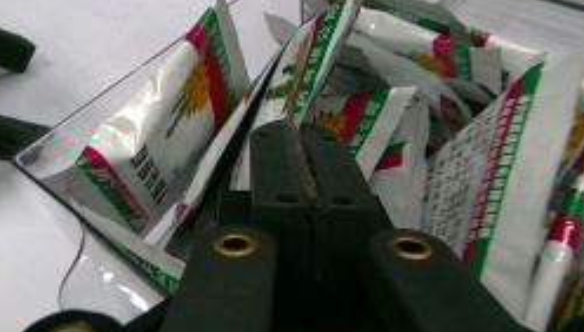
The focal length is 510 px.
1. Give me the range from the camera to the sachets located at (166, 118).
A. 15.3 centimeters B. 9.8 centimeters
A
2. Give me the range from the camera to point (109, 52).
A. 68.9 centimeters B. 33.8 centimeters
B
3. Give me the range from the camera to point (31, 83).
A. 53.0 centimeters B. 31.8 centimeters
B
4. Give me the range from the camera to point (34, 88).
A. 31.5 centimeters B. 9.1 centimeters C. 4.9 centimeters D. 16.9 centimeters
A
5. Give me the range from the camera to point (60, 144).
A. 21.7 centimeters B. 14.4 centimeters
B
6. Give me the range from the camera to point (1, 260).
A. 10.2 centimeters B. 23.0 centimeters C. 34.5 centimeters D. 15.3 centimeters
B
